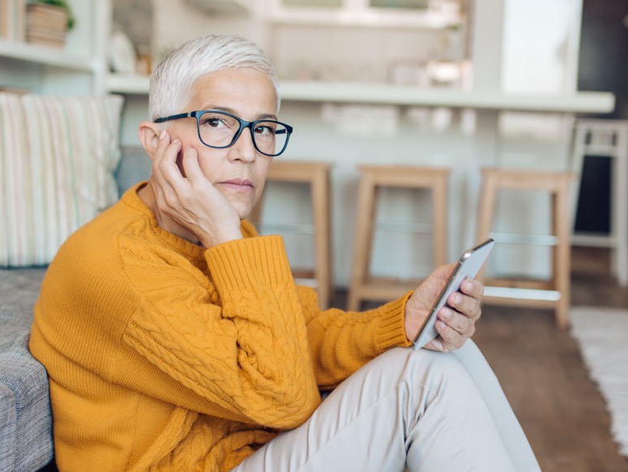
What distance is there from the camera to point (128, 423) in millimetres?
1047

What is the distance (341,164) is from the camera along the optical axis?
386 centimetres

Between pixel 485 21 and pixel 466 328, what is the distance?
320 cm

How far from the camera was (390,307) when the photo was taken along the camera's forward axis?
1.20 meters

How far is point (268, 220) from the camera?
12.9ft

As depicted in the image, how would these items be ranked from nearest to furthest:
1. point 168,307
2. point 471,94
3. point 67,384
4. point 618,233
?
point 168,307 → point 67,384 → point 471,94 → point 618,233

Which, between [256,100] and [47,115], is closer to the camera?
[256,100]

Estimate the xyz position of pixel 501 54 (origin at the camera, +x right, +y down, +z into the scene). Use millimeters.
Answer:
(922, -892, 3976)

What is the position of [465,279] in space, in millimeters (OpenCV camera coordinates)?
(200, 57, 1066)

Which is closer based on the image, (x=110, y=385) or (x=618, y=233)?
(x=110, y=385)

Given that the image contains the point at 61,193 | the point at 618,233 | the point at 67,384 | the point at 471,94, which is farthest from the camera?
the point at 618,233

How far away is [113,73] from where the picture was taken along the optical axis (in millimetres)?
3662

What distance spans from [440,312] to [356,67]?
5609 millimetres

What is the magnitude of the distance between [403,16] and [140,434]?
18.4ft

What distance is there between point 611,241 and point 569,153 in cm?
61

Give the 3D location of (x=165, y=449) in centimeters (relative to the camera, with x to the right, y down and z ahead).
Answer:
(-19, 27, 103)

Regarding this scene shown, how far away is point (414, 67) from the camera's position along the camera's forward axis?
6.14 meters

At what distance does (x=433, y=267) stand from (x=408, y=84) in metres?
1.81

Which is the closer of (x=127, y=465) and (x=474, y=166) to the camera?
(x=127, y=465)

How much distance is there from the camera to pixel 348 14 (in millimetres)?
6248

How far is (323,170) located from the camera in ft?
10.7

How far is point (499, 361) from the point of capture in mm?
2820

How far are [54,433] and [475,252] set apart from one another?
652 mm
